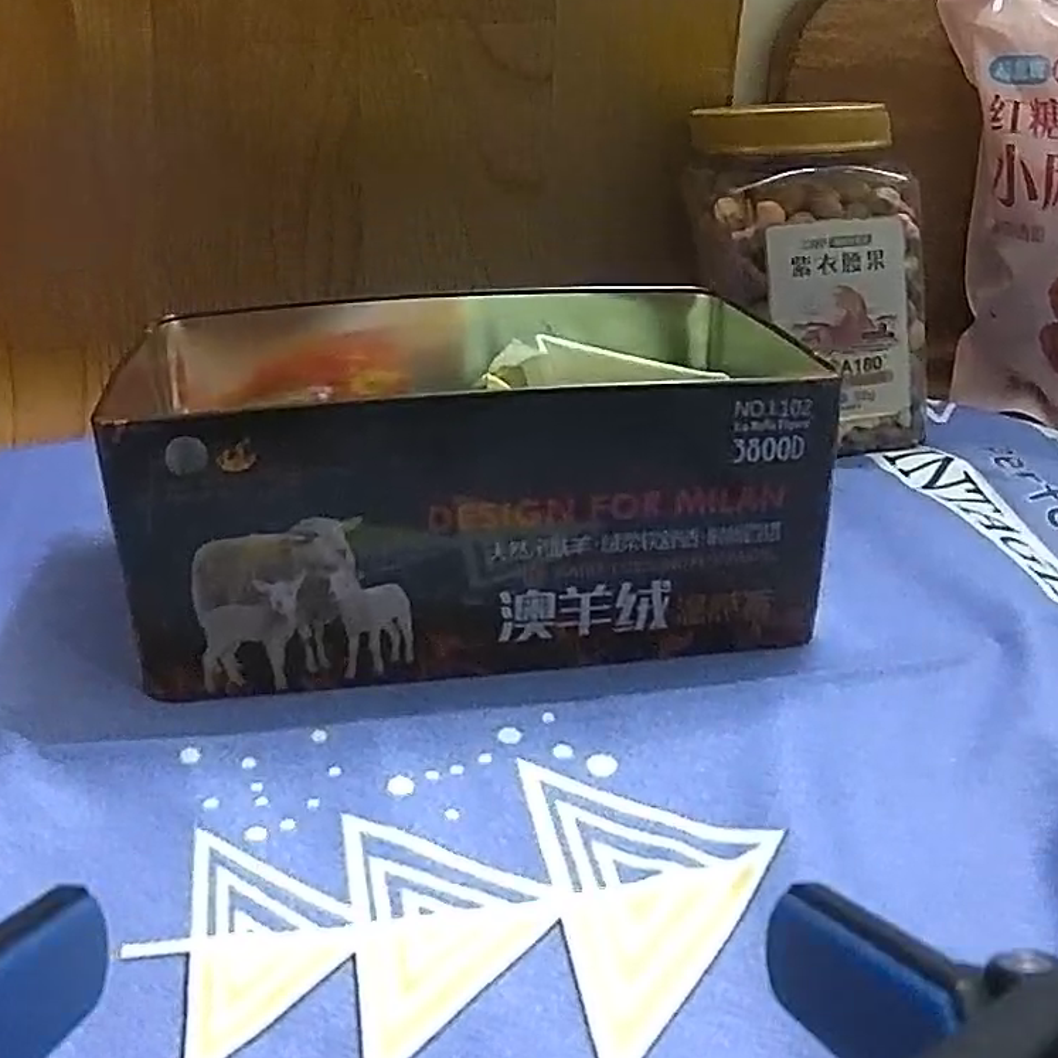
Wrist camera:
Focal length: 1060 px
the dark tin box measured width	19.6 cm.
greater camera distance (the dark tin box, the nut jar)	The nut jar.
